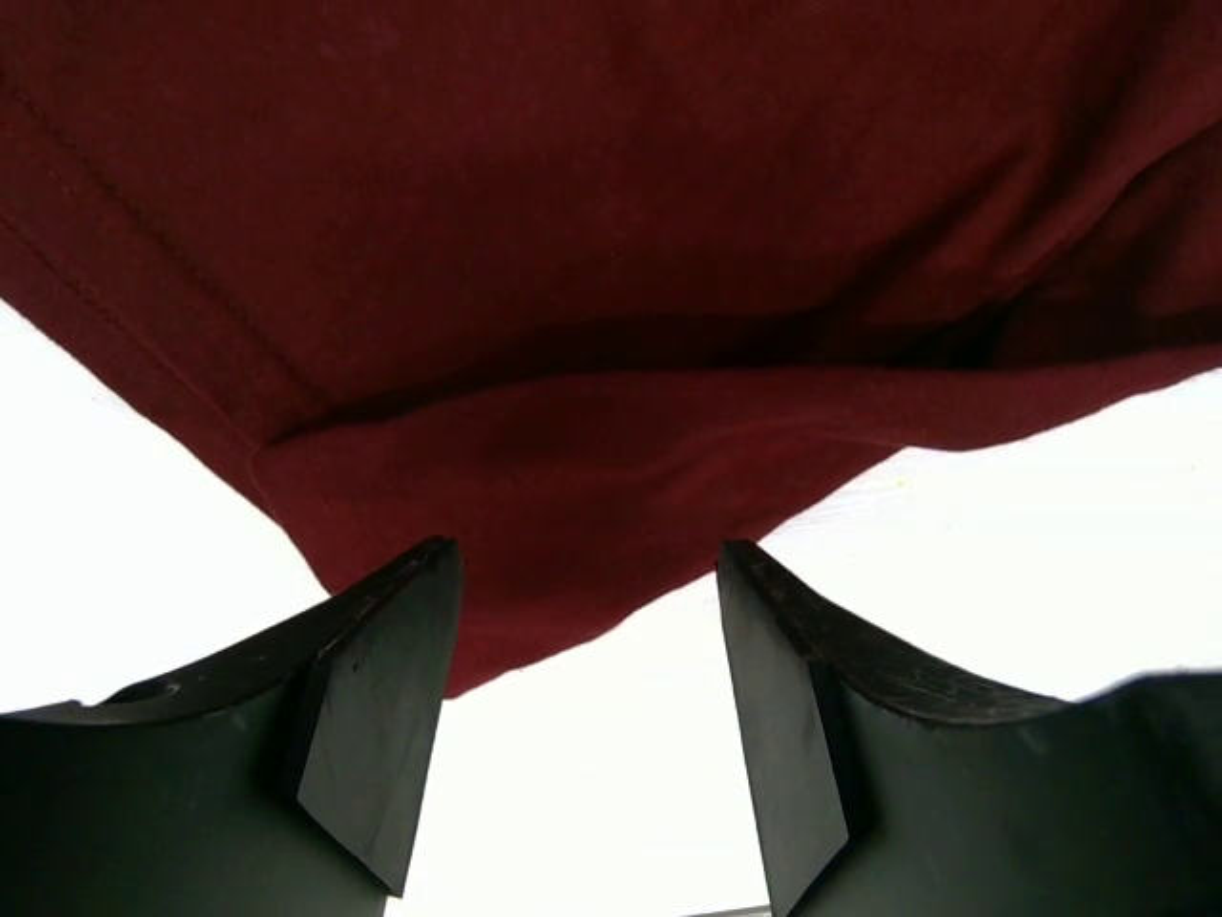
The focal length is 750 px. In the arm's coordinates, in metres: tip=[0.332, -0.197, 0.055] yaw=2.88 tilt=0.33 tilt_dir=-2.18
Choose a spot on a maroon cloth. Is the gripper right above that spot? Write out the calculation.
Maroon cloth: at (566, 285)
Spot straight below the gripper: (575, 464)
Error right in the image ≈ 0.000 m
Error up in the image ≈ 0.040 m
Image right, in the arm's axes = (cos(yaw), sin(yaw)) = (cos(2.88), sin(2.88)) = (-0.966, 0.259)
Image up, in the arm's axes = (-sin(yaw), cos(yaw)) = (-0.259, -0.966)
Move = error right × image right + error up × image up = 0.000 × (-0.966, 0.259) + 0.040 × (-0.259, -0.966) = (-0.010, -0.039) m
New position = tip + move = (0.332, -0.197) + (-0.010, -0.039) = (0.322, -0.236) m
Length of the move = √((-0.010)² + (-0.039)²) = 0.040 m
Lined up (within 0.02 m)? 0.040 ≥ 0.02, so no
